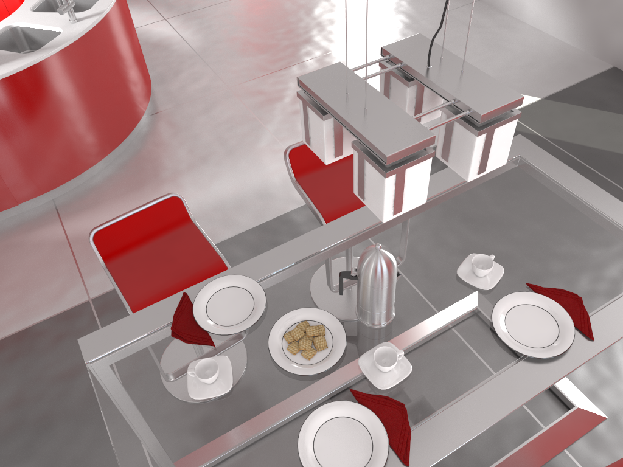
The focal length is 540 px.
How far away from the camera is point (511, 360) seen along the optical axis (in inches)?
55.6

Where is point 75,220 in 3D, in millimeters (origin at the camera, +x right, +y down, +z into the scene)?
(-1460, -81, 3340)

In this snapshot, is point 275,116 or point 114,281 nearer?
point 114,281

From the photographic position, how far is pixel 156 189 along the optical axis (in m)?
3.50

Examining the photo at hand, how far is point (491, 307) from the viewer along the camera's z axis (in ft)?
5.02

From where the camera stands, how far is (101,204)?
11.2 ft

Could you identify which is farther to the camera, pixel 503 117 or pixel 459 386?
pixel 459 386

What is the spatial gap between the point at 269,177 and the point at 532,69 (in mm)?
2310

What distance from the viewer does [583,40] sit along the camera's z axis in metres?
4.31

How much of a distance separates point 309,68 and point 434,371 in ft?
11.5

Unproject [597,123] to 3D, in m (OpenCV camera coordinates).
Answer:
(1.96, -0.76, 3.70)

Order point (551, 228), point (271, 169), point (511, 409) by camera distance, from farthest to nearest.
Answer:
point (271, 169) → point (551, 228) → point (511, 409)

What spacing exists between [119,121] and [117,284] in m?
1.97

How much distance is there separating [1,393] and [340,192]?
1860 mm

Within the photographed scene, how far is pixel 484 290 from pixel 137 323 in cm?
101

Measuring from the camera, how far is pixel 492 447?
88.4 inches

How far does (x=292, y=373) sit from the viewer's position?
1.41 metres

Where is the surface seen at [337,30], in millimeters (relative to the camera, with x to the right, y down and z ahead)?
(238, -1830, 4852)

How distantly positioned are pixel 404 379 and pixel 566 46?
4028 mm

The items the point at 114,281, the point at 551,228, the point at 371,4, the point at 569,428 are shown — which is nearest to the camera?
the point at 551,228

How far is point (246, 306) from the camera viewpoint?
1578 mm

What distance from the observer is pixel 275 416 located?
135 centimetres

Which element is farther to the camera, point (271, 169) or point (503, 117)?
point (271, 169)
